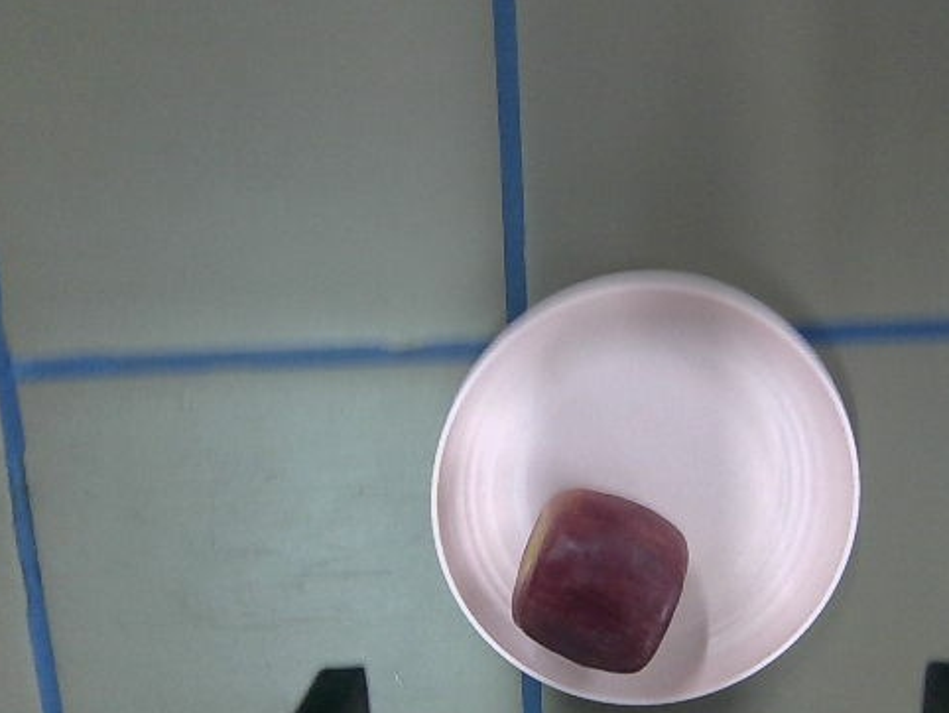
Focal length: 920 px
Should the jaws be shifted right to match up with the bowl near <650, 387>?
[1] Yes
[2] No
1
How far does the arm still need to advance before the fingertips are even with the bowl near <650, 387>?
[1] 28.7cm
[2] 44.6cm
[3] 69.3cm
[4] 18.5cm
1
